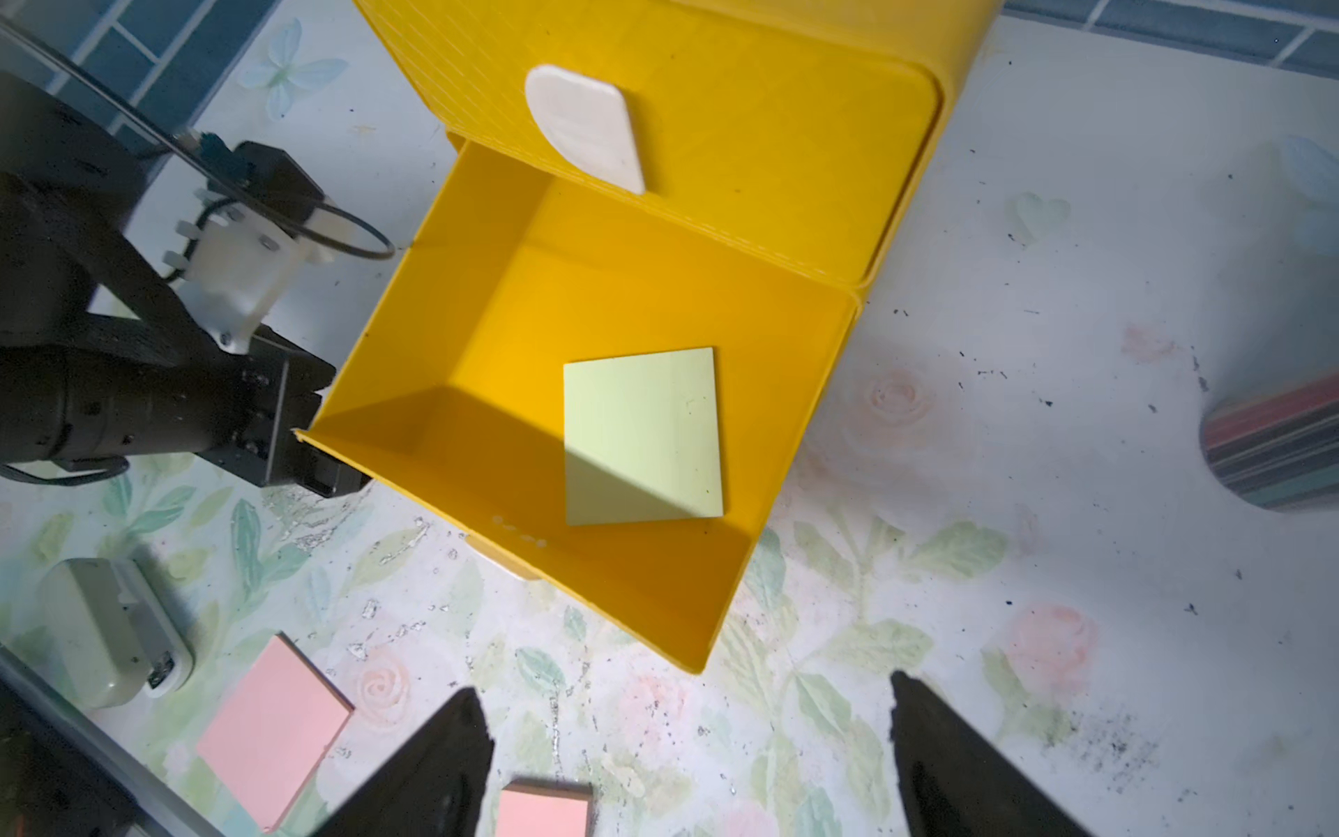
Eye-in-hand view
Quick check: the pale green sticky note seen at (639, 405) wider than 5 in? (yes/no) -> No.
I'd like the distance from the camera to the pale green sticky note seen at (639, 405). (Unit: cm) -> 23.0 cm.
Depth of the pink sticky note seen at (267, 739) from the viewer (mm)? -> 298 mm.
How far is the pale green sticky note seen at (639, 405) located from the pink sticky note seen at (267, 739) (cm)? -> 31.7 cm.
